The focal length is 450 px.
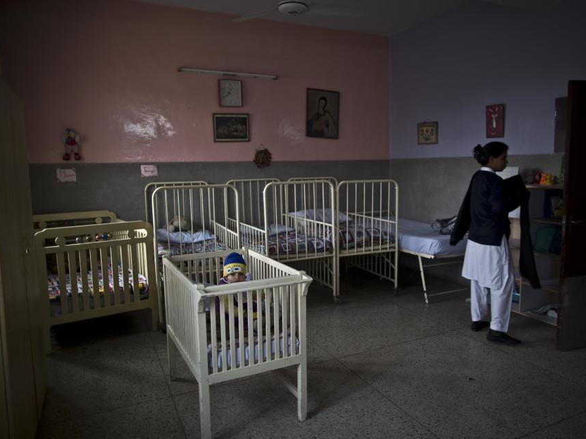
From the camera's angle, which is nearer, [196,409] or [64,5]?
[196,409]

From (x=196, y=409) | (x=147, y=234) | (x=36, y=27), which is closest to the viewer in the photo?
(x=196, y=409)

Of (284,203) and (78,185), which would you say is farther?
(284,203)

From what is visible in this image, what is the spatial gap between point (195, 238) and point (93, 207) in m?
1.14

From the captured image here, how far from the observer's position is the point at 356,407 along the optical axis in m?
2.50

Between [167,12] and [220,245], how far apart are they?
8.52 ft

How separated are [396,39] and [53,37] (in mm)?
4037

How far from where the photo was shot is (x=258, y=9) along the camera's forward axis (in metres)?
4.98

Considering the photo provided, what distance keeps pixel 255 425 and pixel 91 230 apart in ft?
6.52

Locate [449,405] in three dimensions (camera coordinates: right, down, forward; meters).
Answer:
(0.88, 1.05, 2.48)

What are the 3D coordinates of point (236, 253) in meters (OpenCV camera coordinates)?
(-0.33, 0.20, 2.67)

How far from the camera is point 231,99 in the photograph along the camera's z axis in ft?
17.0

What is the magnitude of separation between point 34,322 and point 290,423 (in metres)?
1.49

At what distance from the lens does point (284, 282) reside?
7.27 feet

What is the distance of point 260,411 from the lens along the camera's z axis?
2.49m

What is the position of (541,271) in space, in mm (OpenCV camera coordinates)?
(2260, 479, 3999)

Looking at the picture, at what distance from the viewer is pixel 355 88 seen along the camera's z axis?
232 inches

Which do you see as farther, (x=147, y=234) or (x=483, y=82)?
(x=483, y=82)

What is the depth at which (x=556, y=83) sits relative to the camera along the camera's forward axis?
3.86m

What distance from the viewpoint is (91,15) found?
4529 millimetres

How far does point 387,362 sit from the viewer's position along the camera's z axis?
304 centimetres

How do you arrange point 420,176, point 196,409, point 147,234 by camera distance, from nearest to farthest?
point 196,409
point 147,234
point 420,176

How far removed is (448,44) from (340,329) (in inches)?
137
